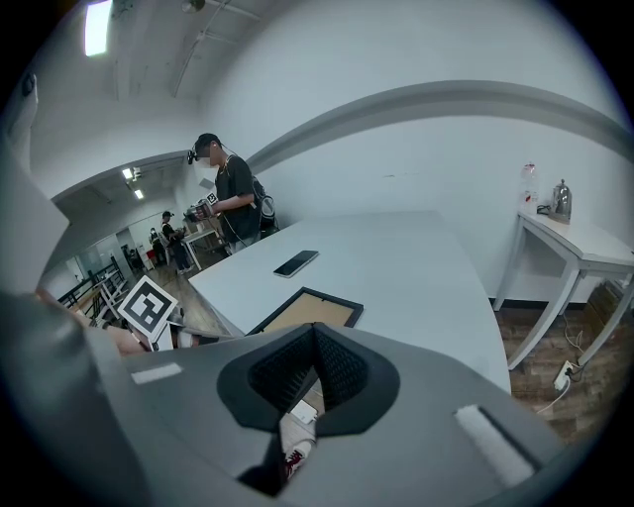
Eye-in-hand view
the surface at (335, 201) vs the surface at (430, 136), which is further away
The surface at (335, 201).
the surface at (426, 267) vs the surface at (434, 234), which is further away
The surface at (434, 234).
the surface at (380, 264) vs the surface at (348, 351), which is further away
The surface at (380, 264).
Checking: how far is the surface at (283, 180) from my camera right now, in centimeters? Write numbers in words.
One hundred forty centimetres.
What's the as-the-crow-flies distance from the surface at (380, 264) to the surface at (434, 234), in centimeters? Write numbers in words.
Thirty centimetres.
